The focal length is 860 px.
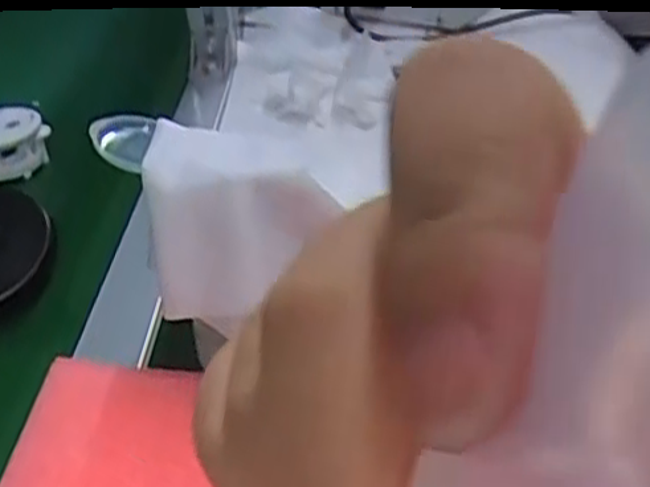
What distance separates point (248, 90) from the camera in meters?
0.726

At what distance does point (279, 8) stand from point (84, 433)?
0.482 metres

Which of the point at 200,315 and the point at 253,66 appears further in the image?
the point at 253,66

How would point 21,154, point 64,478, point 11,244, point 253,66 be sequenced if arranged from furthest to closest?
point 253,66 → point 21,154 → point 11,244 → point 64,478

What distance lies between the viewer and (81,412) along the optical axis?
0.394 m

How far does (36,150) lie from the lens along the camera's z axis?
0.638m

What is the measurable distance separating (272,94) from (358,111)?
0.274ft

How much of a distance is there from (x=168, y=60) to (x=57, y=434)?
48.9 cm

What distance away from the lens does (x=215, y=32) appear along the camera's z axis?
781 mm

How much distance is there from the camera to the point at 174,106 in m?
0.823

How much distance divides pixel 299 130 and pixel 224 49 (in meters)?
0.166

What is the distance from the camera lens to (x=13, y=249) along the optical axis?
49.9cm

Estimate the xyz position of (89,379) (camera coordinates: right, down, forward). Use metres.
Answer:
(-0.111, 0.064, 0.405)

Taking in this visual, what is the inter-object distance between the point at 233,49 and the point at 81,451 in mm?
487

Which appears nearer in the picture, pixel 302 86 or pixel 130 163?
pixel 130 163

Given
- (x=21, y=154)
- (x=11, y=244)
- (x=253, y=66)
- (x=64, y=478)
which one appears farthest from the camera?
(x=253, y=66)

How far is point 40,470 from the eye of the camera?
0.369m

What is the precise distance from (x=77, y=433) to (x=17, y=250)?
6.07 inches

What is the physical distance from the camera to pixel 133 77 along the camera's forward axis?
0.839m

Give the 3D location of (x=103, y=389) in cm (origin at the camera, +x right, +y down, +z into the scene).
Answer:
(-10.4, 6.9, 40.3)

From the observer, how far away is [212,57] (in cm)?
77.4

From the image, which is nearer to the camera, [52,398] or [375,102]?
[52,398]

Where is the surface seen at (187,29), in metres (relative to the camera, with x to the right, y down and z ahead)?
(-0.124, -0.192, 0.771)
